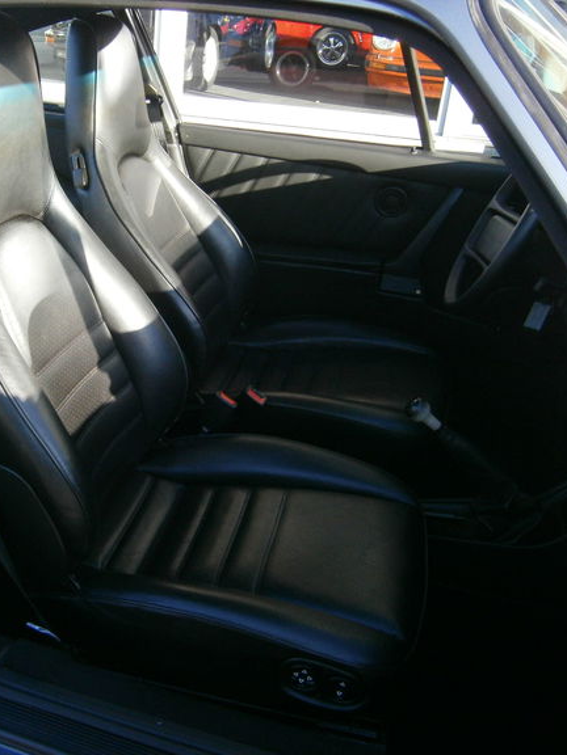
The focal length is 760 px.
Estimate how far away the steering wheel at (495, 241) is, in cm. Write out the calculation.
Edges: (524, 195), (448, 305)
True size ≈ 31.2 cm
Size in pixels = sqrt((524 - 448)^2 + (305 - 195)^2) = 134 px
Distance from the camera = focal length * true size / size in pixels = 760 * 31.2 / 134 = 177.0 cm
